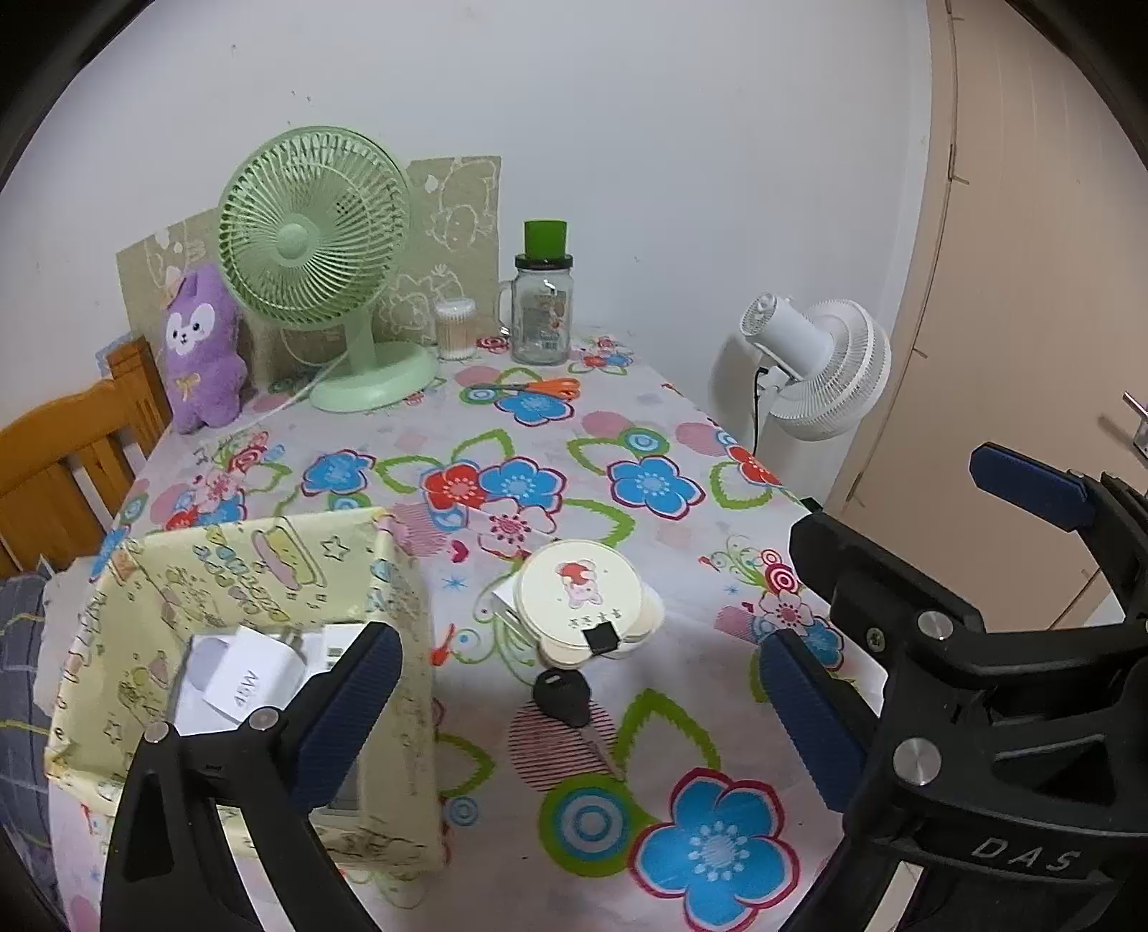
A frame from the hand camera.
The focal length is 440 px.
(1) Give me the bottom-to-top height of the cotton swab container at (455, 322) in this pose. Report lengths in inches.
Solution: 2.8
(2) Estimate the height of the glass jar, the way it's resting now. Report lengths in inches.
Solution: 4.9
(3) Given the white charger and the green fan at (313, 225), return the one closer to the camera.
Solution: white charger
